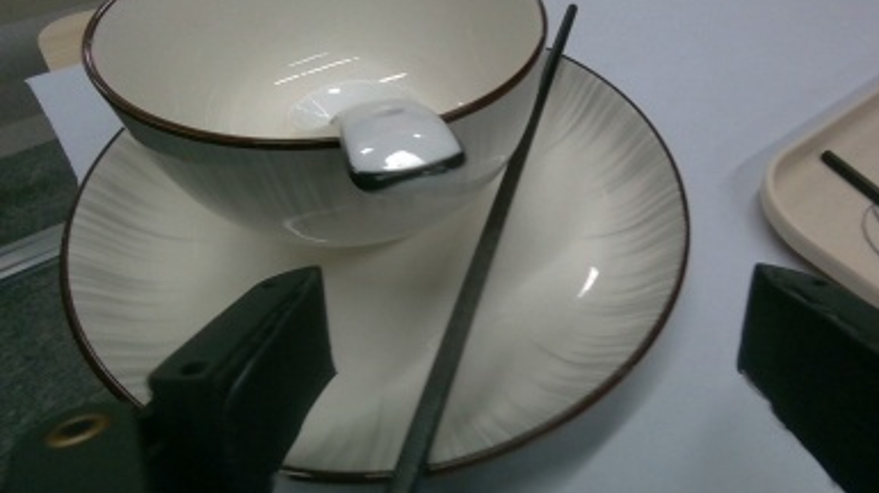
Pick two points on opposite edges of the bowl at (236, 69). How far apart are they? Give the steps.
Real size ≈ 9.1 cm
Edges: (119, 115), (526, 115)
Size in pixels = 526 - 119 = 407 px
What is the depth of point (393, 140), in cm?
7.8
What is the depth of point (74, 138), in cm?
20.0
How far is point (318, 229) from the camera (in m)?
0.121
